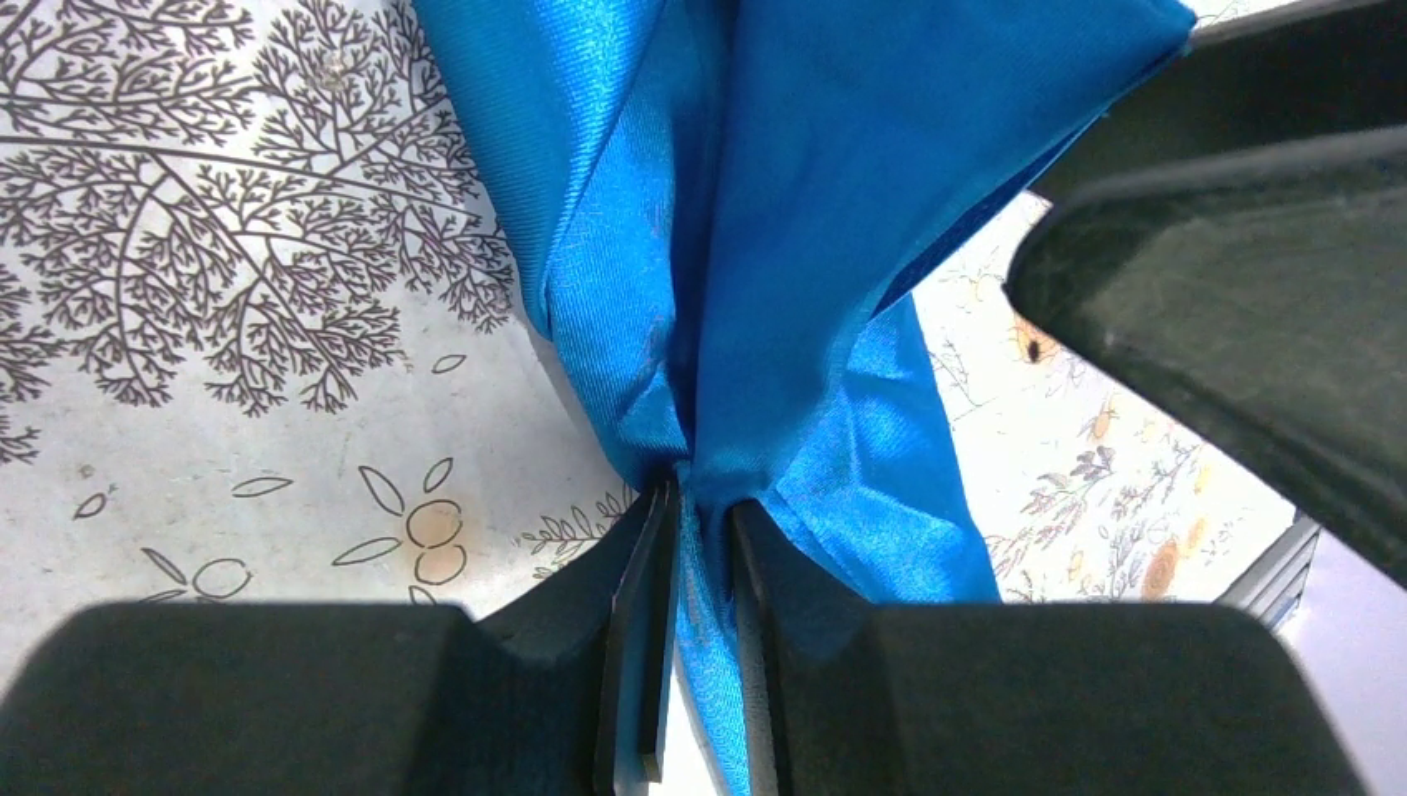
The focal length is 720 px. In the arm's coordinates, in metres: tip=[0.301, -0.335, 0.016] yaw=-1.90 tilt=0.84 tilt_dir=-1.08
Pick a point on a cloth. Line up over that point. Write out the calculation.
Cloth: at (749, 156)
Where the gripper would land: (696, 495)
Error right in the picture ≈ 0.001 m
Error up in the picture ≈ 0.067 m
Picture right, in the arm's axes = (cos(yaw), sin(yaw)) = (cos(-1.90), sin(-1.90)) = (-0.323, -0.946)
Picture up, in the arm's axes = (-sin(yaw), cos(yaw)) = (0.946, -0.323)
Move = error right * picture right + error up * picture up = 0.001 * (-0.323, -0.946) + 0.067 * (0.946, -0.323) = (0.063, -0.023) m
New position = tip + move = (0.301, -0.335) + (0.063, -0.023) = (0.364, -0.358) m
Length of the move = sqrt(0.063^2 + (-0.023)^2) = 0.067 m
Already lined up (within 0.02 m)? 0.067 >= 0.02, so no
